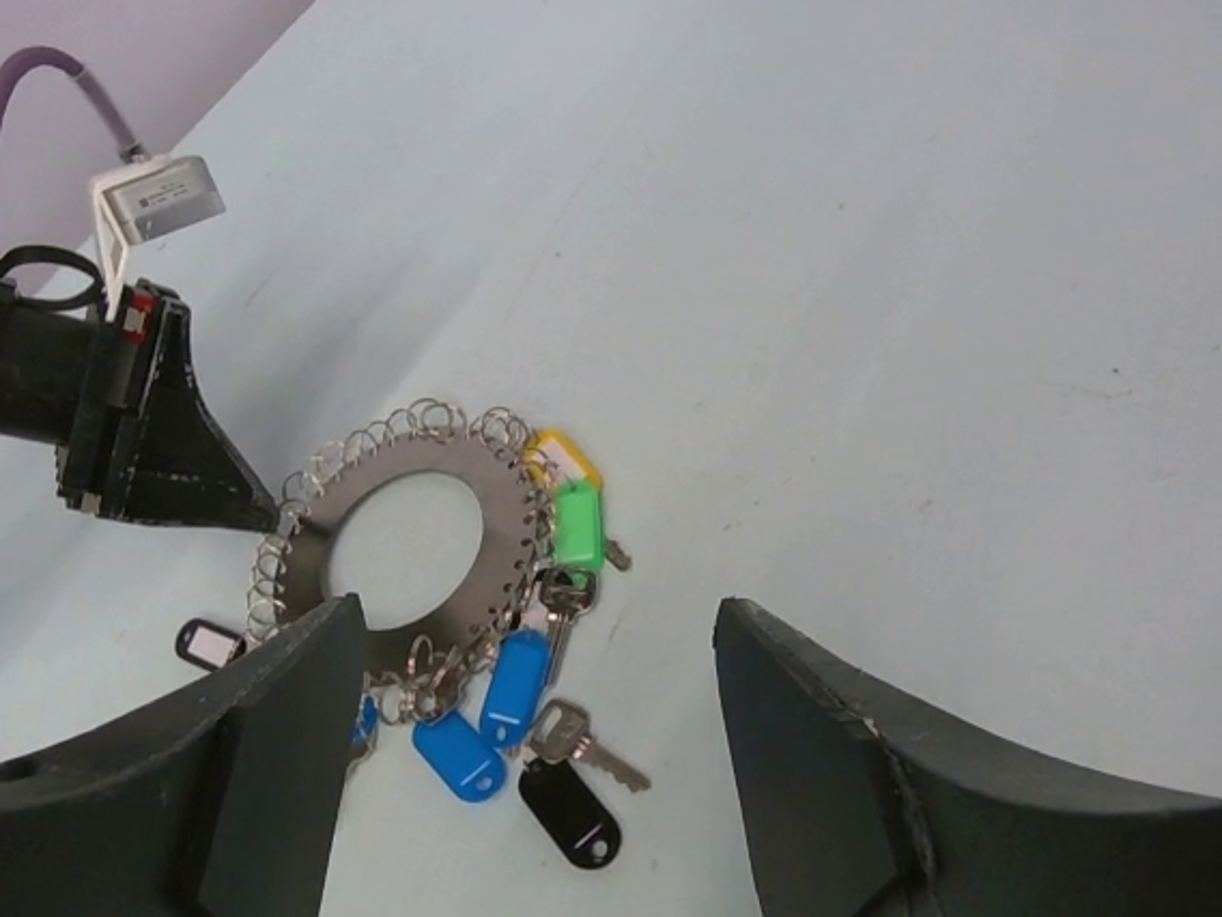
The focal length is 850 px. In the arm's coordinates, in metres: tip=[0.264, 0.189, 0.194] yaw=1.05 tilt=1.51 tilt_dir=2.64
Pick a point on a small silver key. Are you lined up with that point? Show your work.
Small silver key: pixel (566, 590)
Where the gripper would land if lowered vertically: (736, 856)
Gap right in the picture ≈ -0.053 m
Gap up in the picture ≈ 0.109 m
Picture right, in the arm's axes = (cos(yaw), sin(yaw)) = (cos(1.05), sin(1.05)) = (0.498, 0.867)
Picture up, in the arm's axes = (-sin(yaw), cos(yaw)) = (-0.867, 0.498)
Move = gap right · picture right + gap up · picture up = -0.053 · (0.498, 0.867) + 0.109 · (-0.867, 0.498) = (-0.121, 0.008) m
Target = tip + move = (0.264, 0.189) + (-0.121, 0.008) = (0.143, 0.197) m
Distance to move = √((-0.121)² + 0.008²) = 0.121 m
Lined up (within 0.02 m)? 0.121 ≥ 0.02, so no
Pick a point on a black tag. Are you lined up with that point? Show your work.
Black tag: pixel (575, 819)
Where the gripper would land if lowered vertically: (736, 856)
Gap right in the picture ≈ -0.054 m
Gap up in the picture ≈ 0.016 m
Picture right, in the arm's axes = (cos(yaw), sin(yaw)) = (cos(1.05), sin(1.05)) = (0.498, 0.867)
Picture up, in the arm's axes = (-sin(yaw), cos(yaw)) = (-0.867, 0.498)
Move = gap right · picture right + gap up · picture up = -0.054 · (0.498, 0.867) + 0.016 · (-0.867, 0.498) = (-0.041, -0.039) m
Target = tip + move = (0.264, 0.189) + (-0.041, -0.039) = (0.223, 0.150) m
Distance to move = √((-0.041)² + (-0.039)²) = 0.057 m
Lined up (within 0.02 m)? 0.057 ≥ 0.02, so no
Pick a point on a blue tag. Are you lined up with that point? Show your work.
Blue tag: pixel (452, 743)
Where the gripper would land if lowered vertically: (736, 856)
Gap right in the picture ≈ -0.103 m
Gap up in the picture ≈ 0.049 m
Picture right, in the arm's axes = (cos(yaw), sin(yaw)) = (cos(1.05), sin(1.05)) = (0.498, 0.867)
Picture up, in the arm's axes = (-sin(yaw), cos(yaw)) = (-0.867, 0.498)
Move = gap right · picture right + gap up · picture up = -0.103 · (0.498, 0.867) + 0.049 · (-0.867, 0.498) = (-0.094, -0.065) m
Target = tip + move = (0.264, 0.189) + (-0.094, -0.065) = (0.170, 0.124) m
Distance to move = √((-0.094)² + (-0.065)²) = 0.114 m
Lined up (within 0.02 m)? 0.114 ≥ 0.02, so no
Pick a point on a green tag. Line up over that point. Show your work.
Green tag: pixel (575, 500)
Where the gripper would land if lowered vertically: (736, 856)
Gap right in the picture ≈ -0.046 m
Gap up in the picture ≈ 0.148 m
Picture right, in the arm's axes = (cos(yaw), sin(yaw)) = (cos(1.05), sin(1.05)) = (0.498, 0.867)
Picture up, in the arm's axes = (-sin(yaw), cos(yaw)) = (-0.867, 0.498)
Move = gap right · picture right + gap up · picture up = -0.046 · (0.498, 0.867) + 0.148 · (-0.867, 0.498) = (-0.151, 0.034) m
Target = tip + move = (0.264, 0.189) + (-0.151, 0.034) = (0.113, 0.223) m
Distance to move = √((-0.151)² + 0.034²) = 0.155 m
Lined up before moving (within 0.02 m)? 0.155 ≥ 0.02, so no
